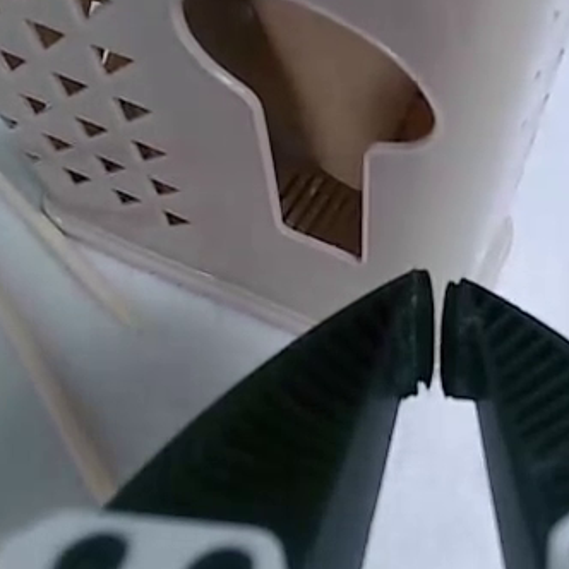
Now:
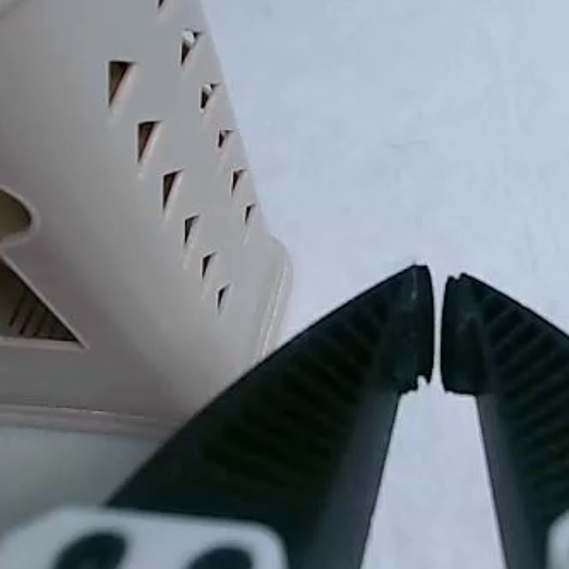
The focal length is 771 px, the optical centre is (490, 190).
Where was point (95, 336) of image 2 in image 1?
[384, 256]
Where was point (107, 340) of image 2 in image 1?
[392, 263]
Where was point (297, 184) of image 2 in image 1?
[530, 158]
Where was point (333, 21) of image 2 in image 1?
out of view
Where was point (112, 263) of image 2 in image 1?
[454, 196]
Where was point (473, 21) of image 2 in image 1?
out of view
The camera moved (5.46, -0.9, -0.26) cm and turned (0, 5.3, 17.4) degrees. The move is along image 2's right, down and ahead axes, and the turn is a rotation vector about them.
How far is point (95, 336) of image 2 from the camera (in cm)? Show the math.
Same point in image 1: (384, 256)
Lens distortion: small
With the camera's turn undone = (384, 256) rotated by (0, -5.3, -17.4) degrees = (336, 297)
Disparity in x = 336 − 95 = 241 px
Pixels from centre = 336 − 490 = -154 px
Depth = (focal length × move right − pixels from centre × move ahead) / disparity = (771 × 5.46 − (-154) × (-0.26)) / 241 = (4209.66 − 40.04) / 241 = 4169.62 / 241 = 17.3 cm
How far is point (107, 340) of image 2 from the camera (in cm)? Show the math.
Same point in image 1: (392, 263)
Lens distortion: small
With the camera's turn undone = (392, 263) rotated by (0, -5.3, -17.4) degrees = (346, 301)
Disparity in x = 346 − 107 = 239 px
Pixels from centre = 346 − 490 = -144 px
Depth = (focal length × move right − pixels from centre × move ahead) / disparity = (771 × 5.46 − (-144) × (-0.26)) / 239 = (4209.66 − 37.44) / 239 = 4172.22 / 239 = 17.5 cm
